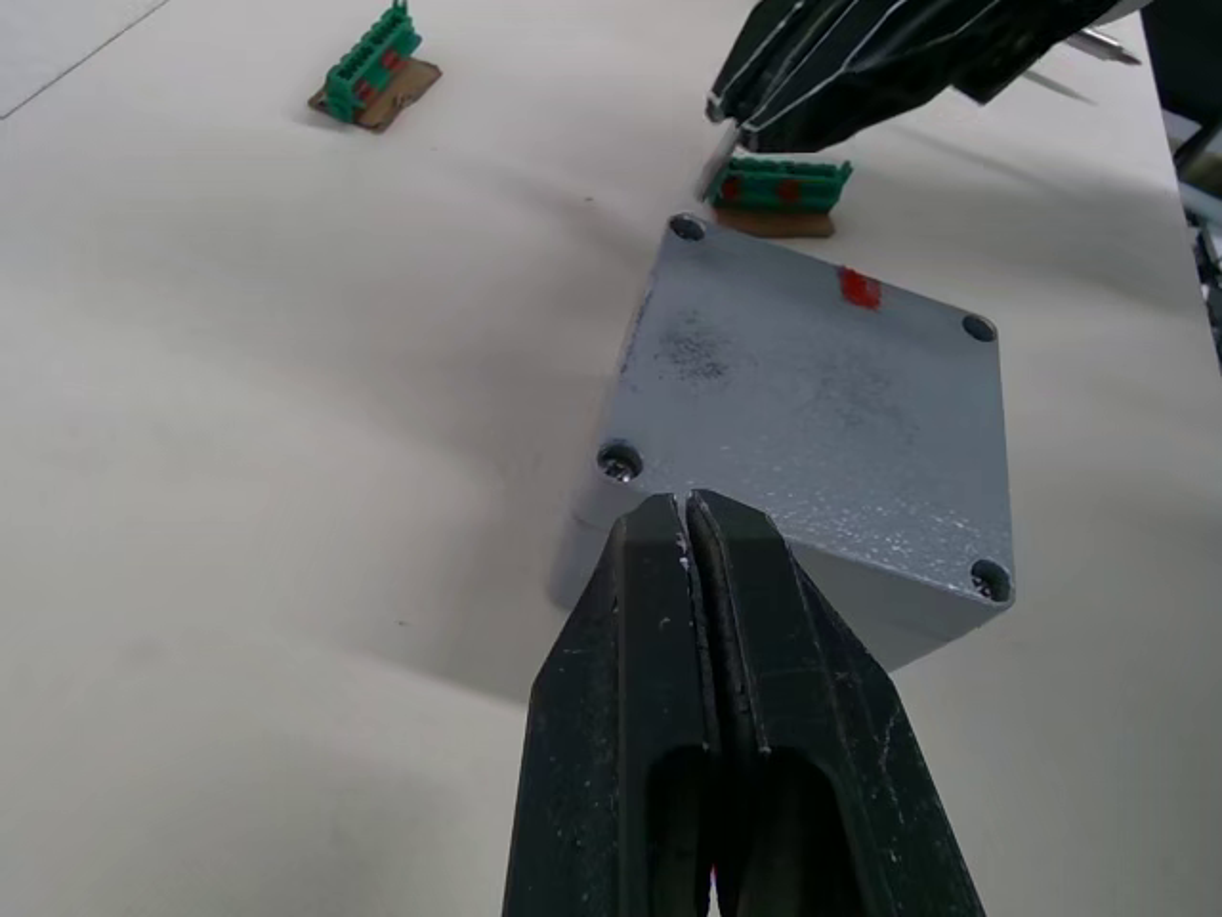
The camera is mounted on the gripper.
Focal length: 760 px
the lid at <823, 411>_width (cm): 7
nearest pick (the lid at <823, 411>, the small green terminal block at <778, 186>): lid
